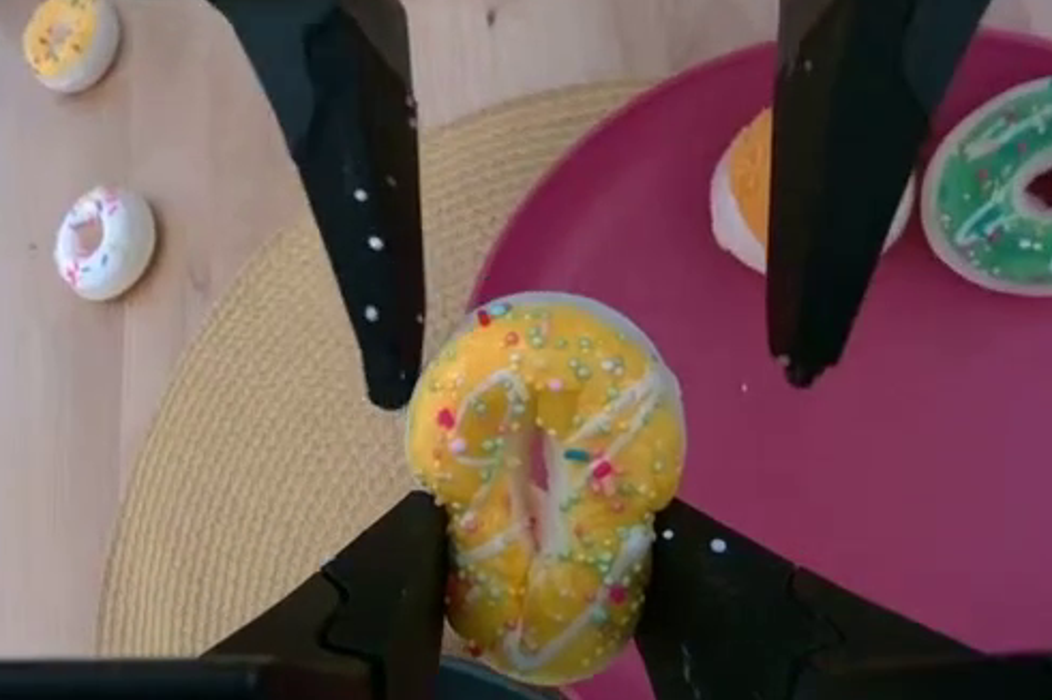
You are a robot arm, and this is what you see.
Input: Compute the real length of the yellow donut at pixel [551, 487]. Measure in cm. Number only.
Output: 5
Input: How wide does the yellow donut at pixel [551, 487] measure? Measure in cm. Number only.
Output: 3
Input: Calculate the distance from the yellow donut at pixel [551, 487] to the red plate at pixel [971, 461]. Measure in cm. Number only.
Output: 14
Input: please estimate depth for the yellow donut at pixel [551, 487]
Measure in cm. Number only.
Output: 9
